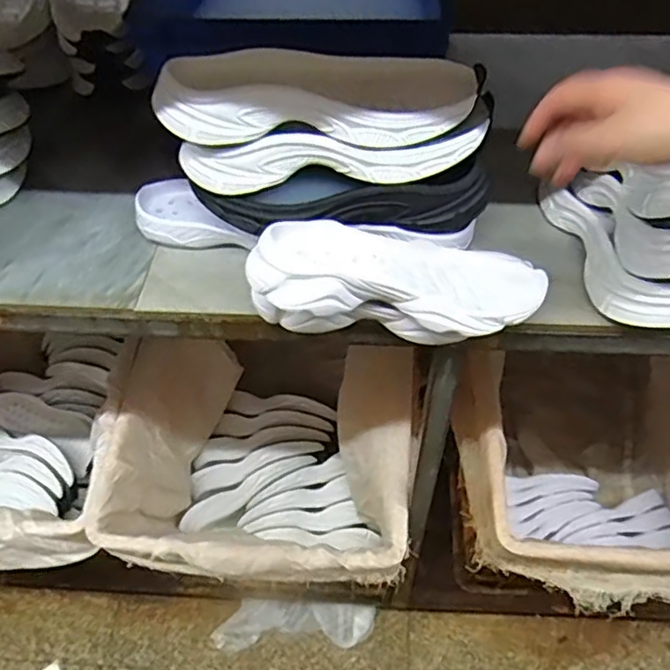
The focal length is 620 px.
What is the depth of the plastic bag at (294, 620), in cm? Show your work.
Endpoints: (217, 627), (374, 623)
True size ≈ 32.6 cm
Size in pixels = √((374 − 217)² + (627 − 623)²) = 157 px
Depth = focal length × true size / size in pixels = 620 × 32.6 / 157 = 128.7 cm
